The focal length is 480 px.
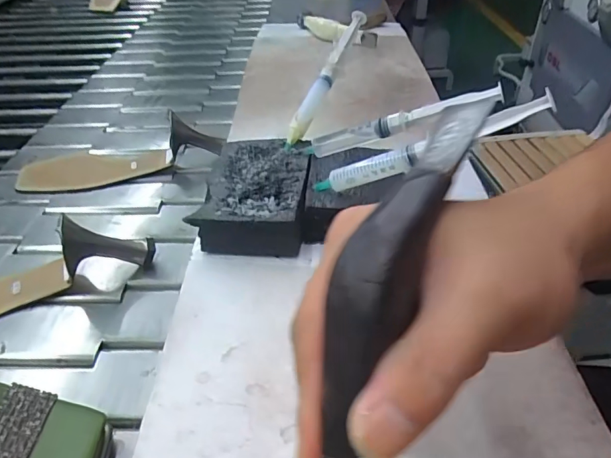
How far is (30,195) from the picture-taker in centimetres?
53.4

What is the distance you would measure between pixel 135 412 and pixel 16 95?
0.69 metres

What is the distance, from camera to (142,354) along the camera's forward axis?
35.9 centimetres

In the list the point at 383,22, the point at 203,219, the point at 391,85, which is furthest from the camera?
the point at 383,22

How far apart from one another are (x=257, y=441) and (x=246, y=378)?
38 mm

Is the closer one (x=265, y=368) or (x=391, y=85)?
(x=265, y=368)

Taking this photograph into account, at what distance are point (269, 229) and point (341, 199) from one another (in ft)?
0.20

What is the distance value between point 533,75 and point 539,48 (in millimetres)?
102

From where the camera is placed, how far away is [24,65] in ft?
2.96

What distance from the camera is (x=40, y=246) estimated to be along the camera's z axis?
0.46 m

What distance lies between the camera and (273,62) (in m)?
0.70

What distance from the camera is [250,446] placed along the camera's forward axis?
0.25m

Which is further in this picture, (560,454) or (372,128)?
(372,128)

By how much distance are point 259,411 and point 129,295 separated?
0.659 ft

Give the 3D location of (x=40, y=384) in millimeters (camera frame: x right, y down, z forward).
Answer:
(-193, 113, 344)

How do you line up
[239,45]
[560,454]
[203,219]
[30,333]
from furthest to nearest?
[239,45] > [30,333] > [203,219] > [560,454]

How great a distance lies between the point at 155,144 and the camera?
0.63 meters

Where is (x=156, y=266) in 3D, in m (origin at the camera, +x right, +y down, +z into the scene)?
(-0.140, 0.035, 0.443)

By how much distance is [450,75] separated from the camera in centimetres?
256.7

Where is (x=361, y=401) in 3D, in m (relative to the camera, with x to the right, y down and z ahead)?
(0.017, 0.053, 0.146)

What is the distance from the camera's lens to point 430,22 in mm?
2284

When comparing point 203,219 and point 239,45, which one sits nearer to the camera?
point 203,219

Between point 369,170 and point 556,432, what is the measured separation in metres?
0.19
